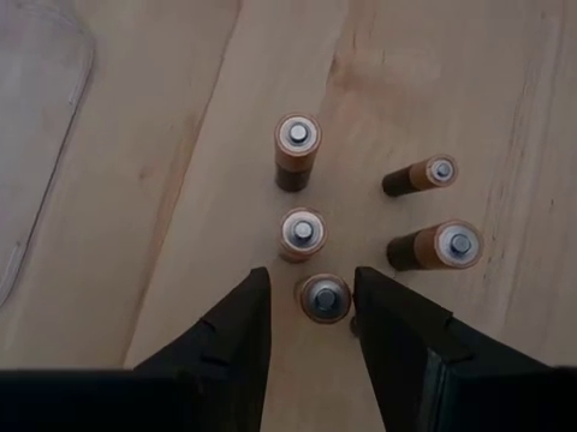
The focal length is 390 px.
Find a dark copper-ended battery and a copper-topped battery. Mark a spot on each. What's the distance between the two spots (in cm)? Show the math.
Dark copper-ended battery: at (445, 245), depth ~ 10.7 cm
Copper-topped battery: at (432, 173), depth ~ 11.8 cm
Gap across the image ~ 2.1 cm
Depth gap = 11.8 - 10.7 = 1.1 cm
Straight-line distance = sqrt(gap across the image**2 + depth gap**2) = sqrt(2.1**2 + 1.1**2) = 2.4 cm
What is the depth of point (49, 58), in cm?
17.3
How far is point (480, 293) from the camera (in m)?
0.153
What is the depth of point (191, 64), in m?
0.171
